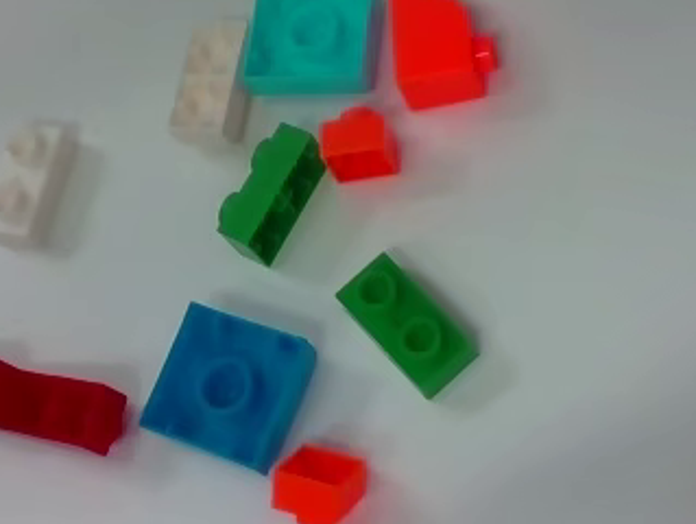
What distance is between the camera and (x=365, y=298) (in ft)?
0.986

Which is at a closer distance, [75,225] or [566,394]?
[566,394]

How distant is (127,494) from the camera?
1.015ft

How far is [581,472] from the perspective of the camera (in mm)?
281

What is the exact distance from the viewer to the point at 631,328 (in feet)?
0.947

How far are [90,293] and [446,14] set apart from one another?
11.2cm

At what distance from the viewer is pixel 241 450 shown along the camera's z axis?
0.294 meters

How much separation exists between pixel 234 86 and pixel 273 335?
67 millimetres

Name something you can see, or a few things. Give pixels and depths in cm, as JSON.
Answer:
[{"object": "blue block", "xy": [230, 385], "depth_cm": 30.1}]

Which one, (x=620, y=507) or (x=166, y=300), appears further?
(x=166, y=300)

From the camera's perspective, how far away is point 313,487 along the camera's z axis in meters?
0.281

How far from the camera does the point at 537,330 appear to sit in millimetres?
295

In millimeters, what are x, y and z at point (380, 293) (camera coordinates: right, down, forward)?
(7, 7, 301)

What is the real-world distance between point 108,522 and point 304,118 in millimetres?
109

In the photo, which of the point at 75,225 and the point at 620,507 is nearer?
the point at 620,507

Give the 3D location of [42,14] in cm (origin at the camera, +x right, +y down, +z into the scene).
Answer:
(-8.6, -7.0, 37.0)

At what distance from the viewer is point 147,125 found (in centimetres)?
34.6

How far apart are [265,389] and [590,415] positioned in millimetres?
72
